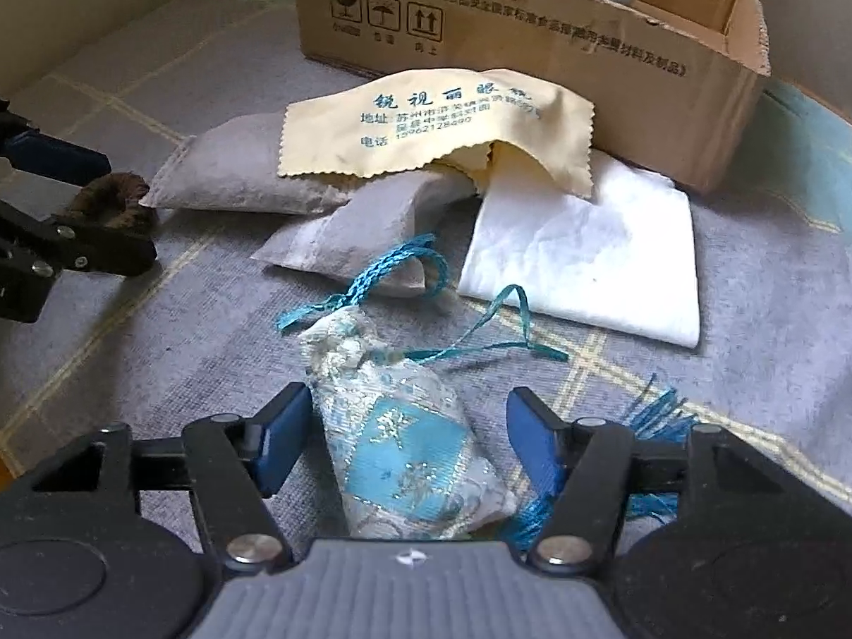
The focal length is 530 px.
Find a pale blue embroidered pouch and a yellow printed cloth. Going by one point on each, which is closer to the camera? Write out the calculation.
Pale blue embroidered pouch: pixel (412, 462), depth: about 12.3 cm
Yellow printed cloth: pixel (436, 123), depth: about 20.8 cm
Comparison: 12.3 < 20.8
Answer: pale blue embroidered pouch
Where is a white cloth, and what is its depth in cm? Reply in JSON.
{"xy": [592, 257], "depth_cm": 20.2}
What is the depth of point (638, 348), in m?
0.186
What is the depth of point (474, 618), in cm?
4.6
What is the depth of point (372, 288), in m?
0.180
